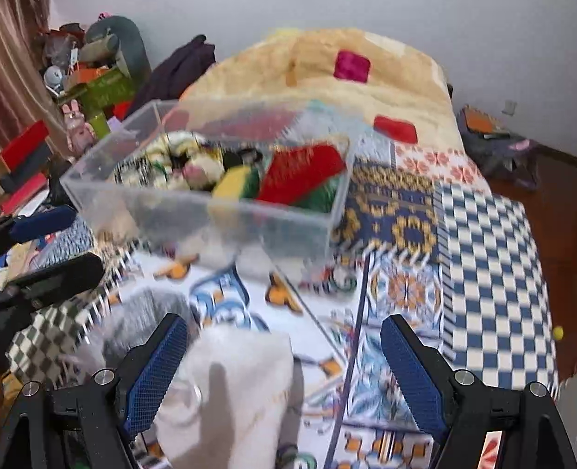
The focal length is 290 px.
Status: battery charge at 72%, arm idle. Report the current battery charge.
72%
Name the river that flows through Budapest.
The Danube
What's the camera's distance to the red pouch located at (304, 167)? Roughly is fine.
Roughly 8 in.
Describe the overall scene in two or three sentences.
A clear plastic bin holding a jumble of colorful items sits on a surface covered with patterned fabric, including a blue-and-white checkered section. Crumpled pale items lie in front of the bin, and more clutter is piled at the back left. Dark gripper parts with blue pads show at the lower edge and left side of the view.
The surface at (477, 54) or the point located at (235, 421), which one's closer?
The point located at (235, 421).
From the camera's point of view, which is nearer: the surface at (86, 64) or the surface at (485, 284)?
The surface at (485, 284).
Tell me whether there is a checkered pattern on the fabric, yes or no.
Yes, there is.
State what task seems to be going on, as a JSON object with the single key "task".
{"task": "sorting soft items into or out of a clear plastic bin"}
